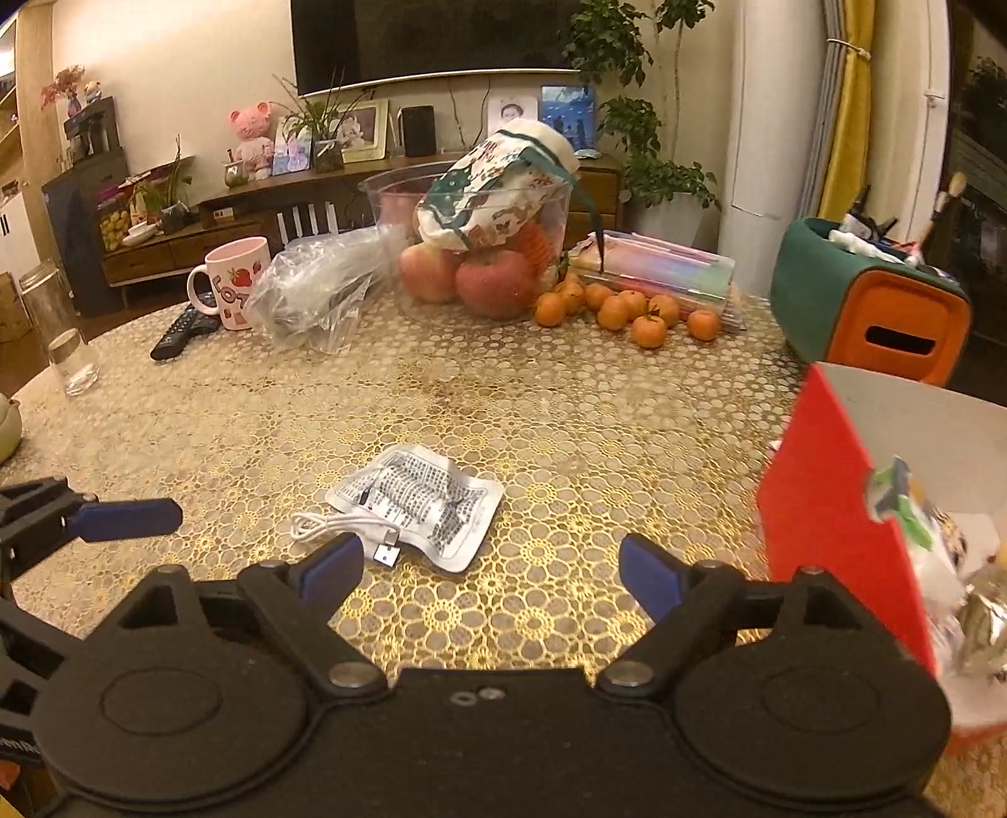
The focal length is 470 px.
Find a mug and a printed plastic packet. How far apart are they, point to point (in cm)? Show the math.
Mug: pixel (232, 268), depth: about 45.4 cm
Printed plastic packet: pixel (442, 509), depth: about 27.1 cm
Difference in the image plane: about 35.4 cm
Depth difference = 45.4 - 27.1 = 18.3 cm
Total distance = sqrt(difference in the image plane^2 + depth difference^2) = sqrt(35.4^2 + 18.3^2) = 39.9 cm
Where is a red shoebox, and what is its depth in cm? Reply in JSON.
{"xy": [802, 495], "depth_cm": 21.6}
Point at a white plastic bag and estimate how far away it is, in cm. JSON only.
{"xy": [306, 299], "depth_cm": 43.5}
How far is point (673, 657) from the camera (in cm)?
6.0
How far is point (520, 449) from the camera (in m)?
0.333
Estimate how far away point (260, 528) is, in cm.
28.1
